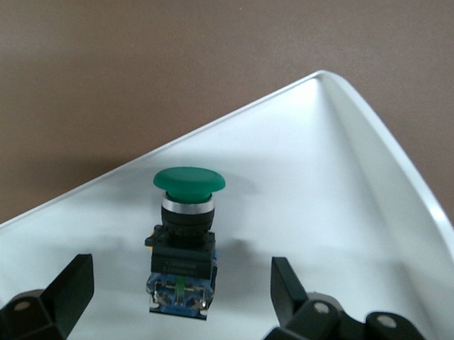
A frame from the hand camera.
[request] how far forward along the gripper's pointing direction is the green-capped button relative to the finger tips
No need to be exact. Say it as you would aloud.
[reply] Three centimetres
